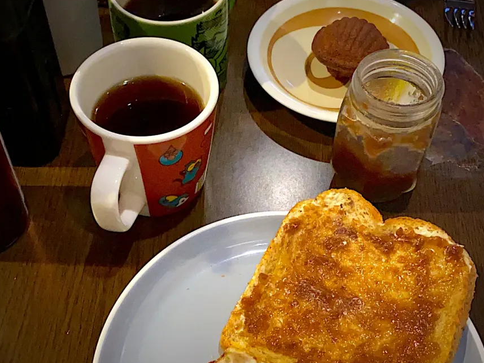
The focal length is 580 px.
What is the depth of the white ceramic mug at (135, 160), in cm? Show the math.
Endpoints: (128, 39), (128, 230)
Actual span ≈ 11.6 cm
Apparent span = 230 - 39 = 191 px
Depth = focal length * actual span / apparent span = 580 * 11.6 / 191 = 35.2 cm
